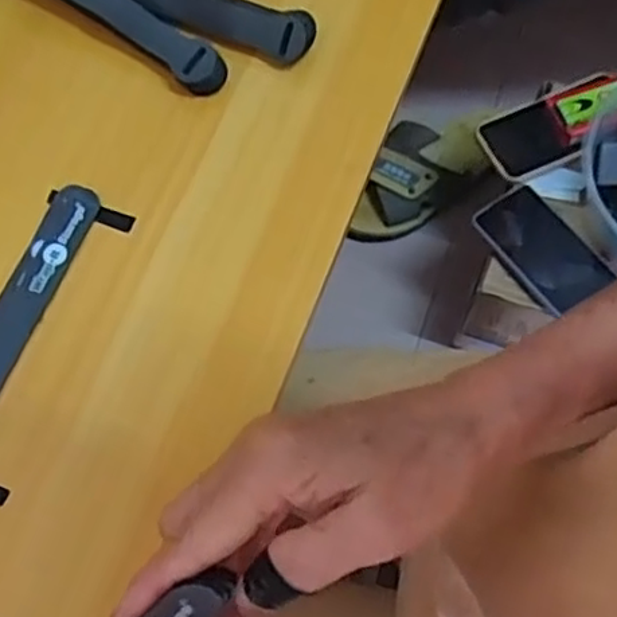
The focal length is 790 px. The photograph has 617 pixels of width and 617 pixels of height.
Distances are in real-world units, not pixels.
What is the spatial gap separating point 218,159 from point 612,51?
82.2cm

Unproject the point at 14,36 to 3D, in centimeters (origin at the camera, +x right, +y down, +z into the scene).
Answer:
(-20.2, -18.6, 53.1)

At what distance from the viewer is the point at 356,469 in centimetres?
24.9

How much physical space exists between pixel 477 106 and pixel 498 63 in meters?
0.085

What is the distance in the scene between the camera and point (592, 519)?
0.273 metres

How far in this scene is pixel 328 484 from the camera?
0.248 meters

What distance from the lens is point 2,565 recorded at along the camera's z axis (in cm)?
37.7

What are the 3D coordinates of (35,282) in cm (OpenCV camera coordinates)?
(-14.9, -1.4, 42.4)

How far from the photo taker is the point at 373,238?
993mm

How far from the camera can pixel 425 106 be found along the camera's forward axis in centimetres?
106.4

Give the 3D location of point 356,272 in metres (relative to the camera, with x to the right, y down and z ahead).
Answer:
(0.060, -0.045, 0.981)

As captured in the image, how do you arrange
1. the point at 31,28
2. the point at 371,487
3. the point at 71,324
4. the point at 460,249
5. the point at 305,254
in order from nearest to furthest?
the point at 371,487
the point at 71,324
the point at 305,254
the point at 31,28
the point at 460,249

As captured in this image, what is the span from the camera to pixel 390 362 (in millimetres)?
513

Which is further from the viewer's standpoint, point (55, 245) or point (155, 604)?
point (55, 245)

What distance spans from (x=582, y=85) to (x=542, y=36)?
0.798 ft

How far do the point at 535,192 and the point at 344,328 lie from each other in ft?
0.877

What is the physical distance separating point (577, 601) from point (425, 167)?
2.444ft

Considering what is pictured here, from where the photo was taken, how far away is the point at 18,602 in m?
0.373

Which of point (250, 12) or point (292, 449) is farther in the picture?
point (250, 12)

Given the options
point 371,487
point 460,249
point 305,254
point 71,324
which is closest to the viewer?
point 371,487

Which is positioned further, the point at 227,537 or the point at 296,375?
the point at 296,375

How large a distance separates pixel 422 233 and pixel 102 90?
566mm

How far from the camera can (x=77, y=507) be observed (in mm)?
393
